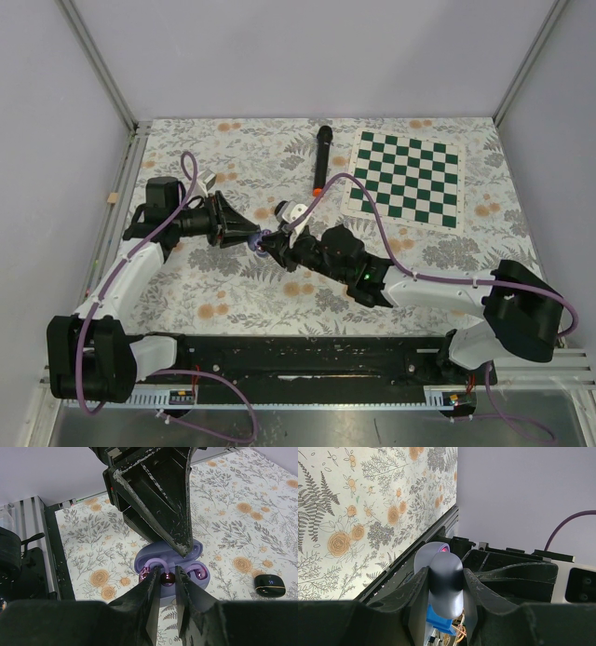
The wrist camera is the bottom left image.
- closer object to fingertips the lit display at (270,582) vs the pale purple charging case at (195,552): The pale purple charging case
